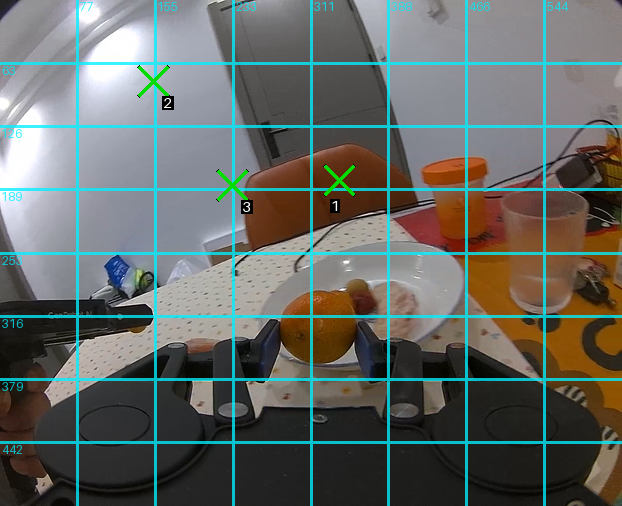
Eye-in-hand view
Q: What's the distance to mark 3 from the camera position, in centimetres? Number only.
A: 170
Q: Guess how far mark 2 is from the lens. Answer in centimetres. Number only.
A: 139
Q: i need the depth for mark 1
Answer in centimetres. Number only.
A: 78
